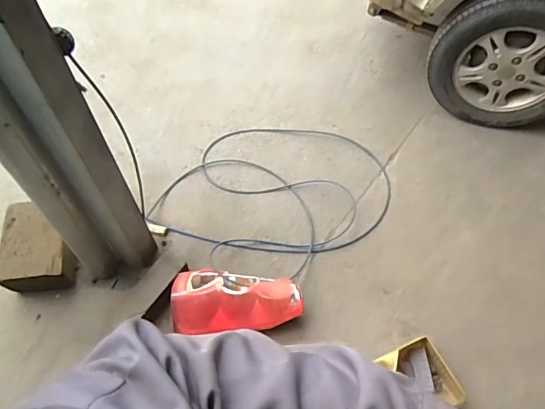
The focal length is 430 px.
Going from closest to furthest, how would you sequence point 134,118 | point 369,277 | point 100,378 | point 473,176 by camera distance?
point 100,378 → point 369,277 → point 473,176 → point 134,118

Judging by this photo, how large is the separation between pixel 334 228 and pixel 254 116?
70.9 cm

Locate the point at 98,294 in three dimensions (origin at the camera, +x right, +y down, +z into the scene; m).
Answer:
(-0.614, 0.316, 1.518)

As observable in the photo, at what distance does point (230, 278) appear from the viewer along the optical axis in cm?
142.2

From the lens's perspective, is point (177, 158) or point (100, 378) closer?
point (100, 378)

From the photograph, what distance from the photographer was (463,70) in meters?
1.750

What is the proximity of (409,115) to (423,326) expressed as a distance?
985 millimetres

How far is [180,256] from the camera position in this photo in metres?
1.517

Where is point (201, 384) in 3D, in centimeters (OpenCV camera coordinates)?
(-3.6, 9.2, 22.0)

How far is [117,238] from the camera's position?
1.368 m

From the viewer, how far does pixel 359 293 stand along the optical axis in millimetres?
1456

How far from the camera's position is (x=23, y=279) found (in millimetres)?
1421

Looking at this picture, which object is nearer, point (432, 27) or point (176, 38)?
point (432, 27)

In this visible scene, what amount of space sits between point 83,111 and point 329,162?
40.67 inches

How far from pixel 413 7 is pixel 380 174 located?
644mm

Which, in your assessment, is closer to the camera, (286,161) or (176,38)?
(286,161)

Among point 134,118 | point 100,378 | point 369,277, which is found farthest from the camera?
point 134,118

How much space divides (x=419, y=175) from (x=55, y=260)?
4.516 ft

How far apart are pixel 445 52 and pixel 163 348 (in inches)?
69.81

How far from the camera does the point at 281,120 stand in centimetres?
196.8

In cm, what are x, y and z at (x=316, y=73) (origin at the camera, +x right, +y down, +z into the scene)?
(22.3, -65.7, 216.6)

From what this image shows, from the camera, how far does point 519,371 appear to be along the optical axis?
4.099ft

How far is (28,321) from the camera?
1.416 metres
